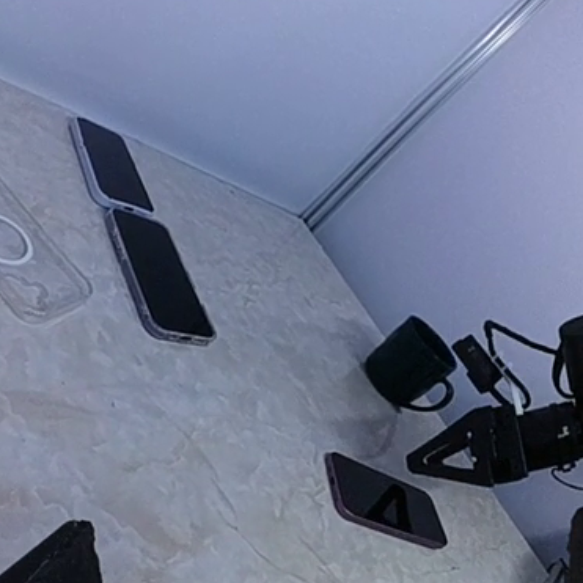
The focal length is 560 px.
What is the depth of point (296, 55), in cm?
75.5
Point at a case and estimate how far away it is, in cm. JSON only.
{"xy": [36, 282], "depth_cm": 35.8}
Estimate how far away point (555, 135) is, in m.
0.842
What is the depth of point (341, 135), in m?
0.936
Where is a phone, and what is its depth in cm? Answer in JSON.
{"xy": [373, 498], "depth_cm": 46.9}
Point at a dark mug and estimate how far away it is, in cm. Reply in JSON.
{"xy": [410, 360], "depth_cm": 66.6}
